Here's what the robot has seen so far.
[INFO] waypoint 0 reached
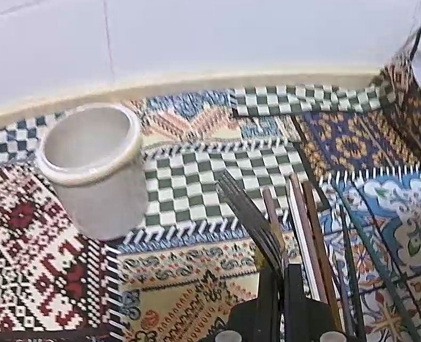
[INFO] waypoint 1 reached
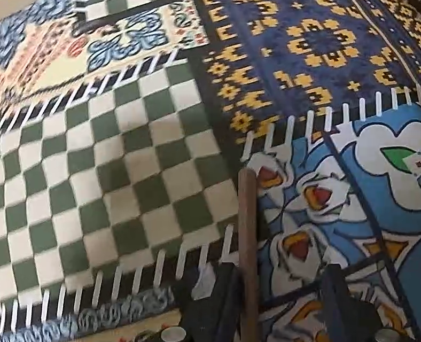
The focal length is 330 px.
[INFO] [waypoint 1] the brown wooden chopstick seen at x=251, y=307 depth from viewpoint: 11.7 cm
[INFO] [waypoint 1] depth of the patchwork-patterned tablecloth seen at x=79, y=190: 14.8 cm
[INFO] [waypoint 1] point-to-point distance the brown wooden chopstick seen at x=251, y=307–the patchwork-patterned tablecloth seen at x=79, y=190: 9.4 cm
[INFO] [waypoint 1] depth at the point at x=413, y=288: 11.2 cm
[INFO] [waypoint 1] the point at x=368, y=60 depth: 16.2 cm
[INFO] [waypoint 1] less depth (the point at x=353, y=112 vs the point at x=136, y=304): The point at x=136, y=304
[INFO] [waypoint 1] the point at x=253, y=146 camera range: 14.7 cm
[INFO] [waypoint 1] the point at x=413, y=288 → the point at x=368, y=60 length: 12.4 cm
